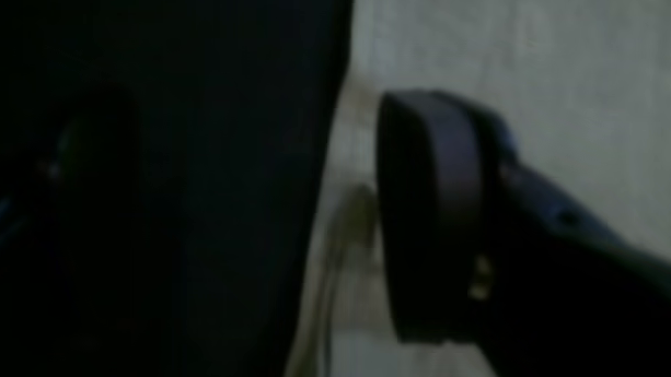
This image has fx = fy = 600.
I want to know how far point 286,228 is from the camera. Report lengths in centimetres.
Answer: approximately 20.8 centimetres
Compare the depth of point 661,222 and point 241,328; which is closer to the camera?
Answer: point 241,328
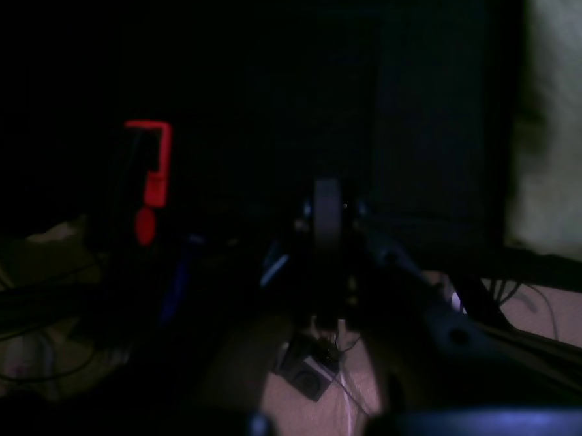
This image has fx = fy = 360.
I want to know how far point 395,104 is from the camera. Report lengths in centimetres.
Answer: approximately 23.4 centimetres
Compare the depth of point 446,332 and point 556,206; which is closer to the camera?
Answer: point 446,332
